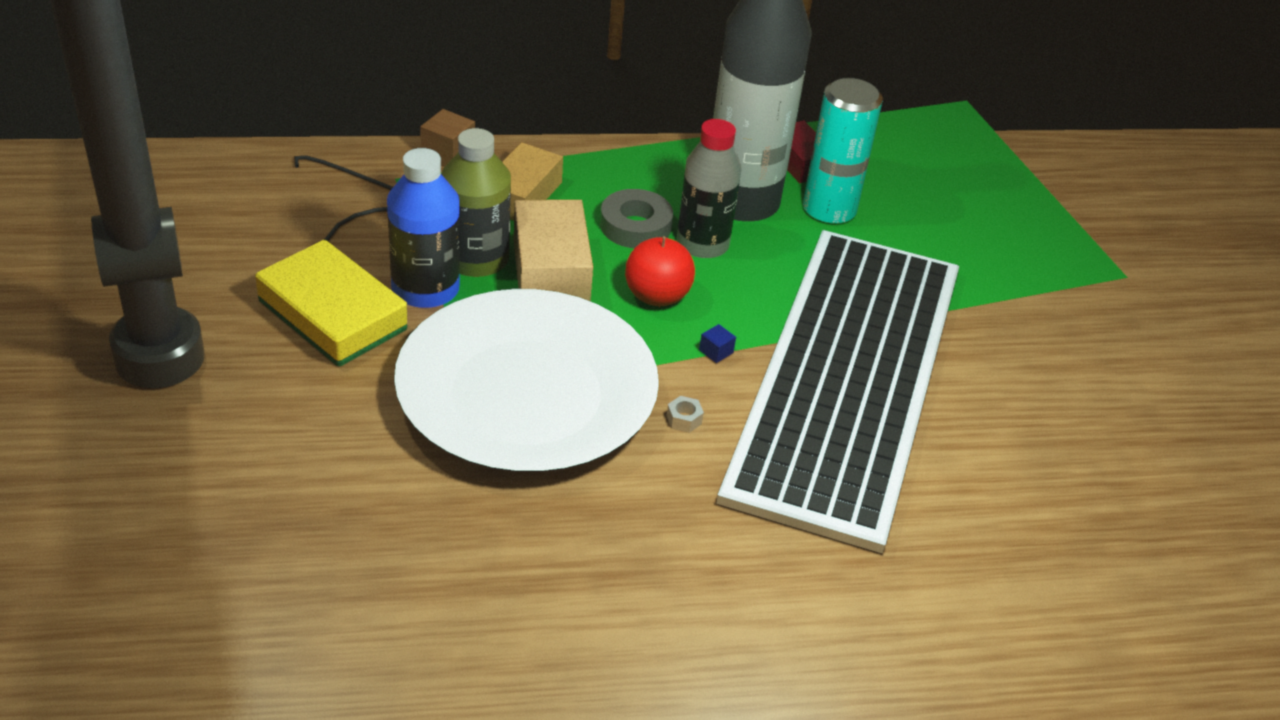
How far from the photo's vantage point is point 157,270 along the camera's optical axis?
1069 mm

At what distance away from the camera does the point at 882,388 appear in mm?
1182

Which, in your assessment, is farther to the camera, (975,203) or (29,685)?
(975,203)

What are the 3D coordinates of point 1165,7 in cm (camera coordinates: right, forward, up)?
(125.4, 341.0, 84.1)

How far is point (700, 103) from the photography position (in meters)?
2.935

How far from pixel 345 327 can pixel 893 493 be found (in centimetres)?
45.8

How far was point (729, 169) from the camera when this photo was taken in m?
1.259

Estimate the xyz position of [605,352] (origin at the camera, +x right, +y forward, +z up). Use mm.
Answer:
(-29, 1196, 6)

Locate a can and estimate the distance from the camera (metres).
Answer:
(841, 150), 1.309 metres

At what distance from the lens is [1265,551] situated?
110.6 centimetres

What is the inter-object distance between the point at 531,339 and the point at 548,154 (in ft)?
0.774

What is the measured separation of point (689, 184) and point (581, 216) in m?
0.100

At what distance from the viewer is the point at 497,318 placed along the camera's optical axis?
121.2 cm

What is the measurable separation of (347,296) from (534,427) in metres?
0.201

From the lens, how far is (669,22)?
316.8 centimetres

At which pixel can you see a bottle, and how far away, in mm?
(480, 203), 1217 mm

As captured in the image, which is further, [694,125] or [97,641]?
[694,125]

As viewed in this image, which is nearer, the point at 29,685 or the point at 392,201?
the point at 29,685

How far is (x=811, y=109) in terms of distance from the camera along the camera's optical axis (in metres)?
2.953
